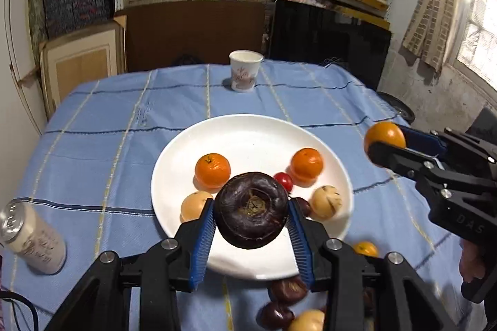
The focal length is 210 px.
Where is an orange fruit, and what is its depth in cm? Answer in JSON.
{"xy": [212, 169], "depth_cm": 25.1}
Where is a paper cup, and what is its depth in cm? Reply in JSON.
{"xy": [245, 62], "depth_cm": 41.8}
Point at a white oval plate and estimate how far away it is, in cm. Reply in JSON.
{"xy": [260, 143], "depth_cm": 34.3}
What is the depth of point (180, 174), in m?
0.270
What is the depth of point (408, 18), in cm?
105.1
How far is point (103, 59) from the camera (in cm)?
91.1
